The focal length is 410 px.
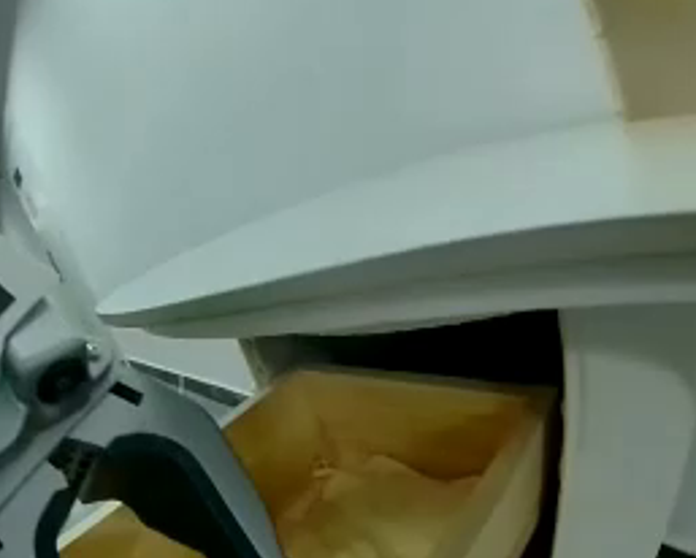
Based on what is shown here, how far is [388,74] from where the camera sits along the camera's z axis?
2.431 ft

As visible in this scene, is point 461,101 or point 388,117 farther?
point 388,117

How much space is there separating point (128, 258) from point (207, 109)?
117.1 centimetres

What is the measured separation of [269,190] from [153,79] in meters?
0.56

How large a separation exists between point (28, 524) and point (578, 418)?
25.1 centimetres

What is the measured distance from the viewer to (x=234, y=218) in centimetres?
120.2

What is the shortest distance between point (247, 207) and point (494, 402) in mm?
983

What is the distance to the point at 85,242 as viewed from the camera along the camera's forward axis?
7.652 feet

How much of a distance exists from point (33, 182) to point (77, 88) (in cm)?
165.8

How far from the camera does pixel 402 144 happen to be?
0.78 metres

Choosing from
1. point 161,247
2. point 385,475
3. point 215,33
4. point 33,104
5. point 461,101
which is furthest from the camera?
point 33,104

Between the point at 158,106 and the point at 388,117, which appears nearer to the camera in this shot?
the point at 388,117

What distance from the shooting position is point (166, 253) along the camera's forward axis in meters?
1.61

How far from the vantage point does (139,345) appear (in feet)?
8.11

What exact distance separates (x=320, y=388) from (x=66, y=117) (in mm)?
2138

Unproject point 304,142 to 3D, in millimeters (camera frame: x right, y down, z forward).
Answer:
(-83, -297, 921)

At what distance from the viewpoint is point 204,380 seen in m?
1.95

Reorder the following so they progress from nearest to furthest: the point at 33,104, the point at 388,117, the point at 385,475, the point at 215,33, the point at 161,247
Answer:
the point at 385,475
the point at 388,117
the point at 215,33
the point at 161,247
the point at 33,104

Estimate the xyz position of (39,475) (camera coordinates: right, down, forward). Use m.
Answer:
(-0.096, 0.060, 0.094)

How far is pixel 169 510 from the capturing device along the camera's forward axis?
5.46 inches

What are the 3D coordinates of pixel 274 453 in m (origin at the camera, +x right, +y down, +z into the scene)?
(-0.060, 0.156, 0.345)

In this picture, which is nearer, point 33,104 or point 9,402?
point 9,402

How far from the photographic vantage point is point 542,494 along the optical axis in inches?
9.76
